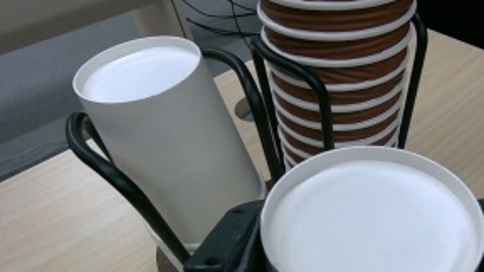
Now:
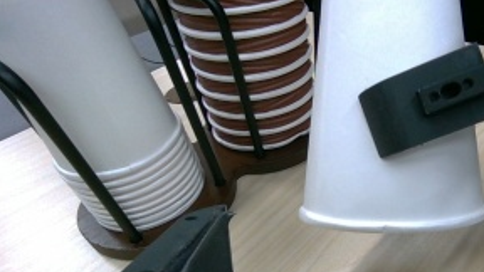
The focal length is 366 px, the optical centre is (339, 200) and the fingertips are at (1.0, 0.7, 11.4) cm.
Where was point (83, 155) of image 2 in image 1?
[174, 232]
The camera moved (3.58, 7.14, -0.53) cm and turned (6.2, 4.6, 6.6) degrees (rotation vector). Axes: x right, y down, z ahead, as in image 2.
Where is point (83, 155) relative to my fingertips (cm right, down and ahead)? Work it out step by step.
Same point in image 1: (174, 232)
Lens distortion: small
With the camera's turn undone = (174, 232) rotated by (-6.2, -4.6, -6.6) degrees = (141, 296)
Parallax in y = 296 − 155 = 141 px
Pixels from centre = 296 − 200 = 96 px
Depth = (focal length × move down − pixels from centre × move ahead) / parallax = (366 × 7.14 − 96 × (-0.53)) / 141 = (2613.24 − (-50.88)) / 141 = 2664.12 / 141 = 18.9 cm
Right of the camera ≈ -13.4 cm
Down from the camera ≈ -2.4 cm
Offset = (right, down, depth) − fingertips = (-13.4, -2.4, 18.9) − (1.0, 0.7, 11.4) = (-14.4, -3.1, 7.5) cm
Between the fingers? no
